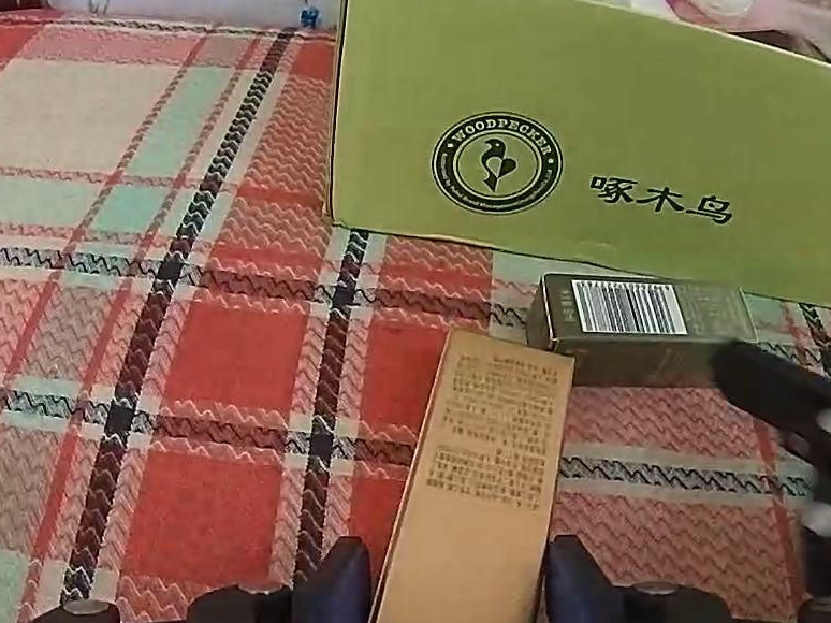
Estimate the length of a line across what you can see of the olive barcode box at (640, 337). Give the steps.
True size ≈ 3.0 cm
Endpoints: (638, 387), (644, 277)
Size in pixels = √((644 − 638)² + (387 − 277)²) = 110 px
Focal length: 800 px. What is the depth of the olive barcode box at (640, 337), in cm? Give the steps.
Depth = focal length × true size / size in pixels = 800 × 3.0 / 110 = 21.8 cm
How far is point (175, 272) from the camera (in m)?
0.212
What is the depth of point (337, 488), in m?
0.181
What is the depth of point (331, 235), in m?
0.234
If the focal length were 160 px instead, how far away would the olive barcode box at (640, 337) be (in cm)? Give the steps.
Depth = focal length × true size / size in pixels = 160 × 3.0 / 110 = 4.4 cm
